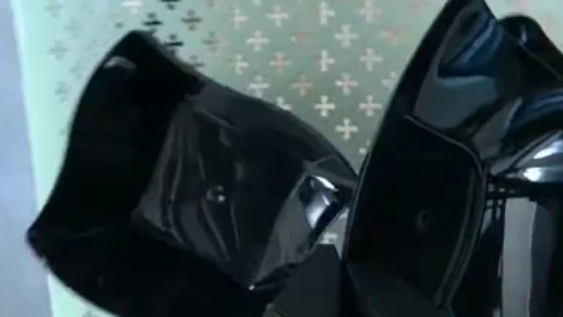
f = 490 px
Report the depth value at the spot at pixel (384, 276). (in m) 0.087 metres from the camera.
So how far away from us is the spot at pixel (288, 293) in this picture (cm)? Depth: 7.9 centimetres.
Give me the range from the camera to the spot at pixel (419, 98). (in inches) It's about 4.6 inches away.
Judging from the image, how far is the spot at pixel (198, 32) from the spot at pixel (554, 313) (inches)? Around 5.8 inches.
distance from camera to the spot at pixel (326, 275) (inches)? 3.4 inches or so.
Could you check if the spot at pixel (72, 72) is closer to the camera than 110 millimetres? Nope.
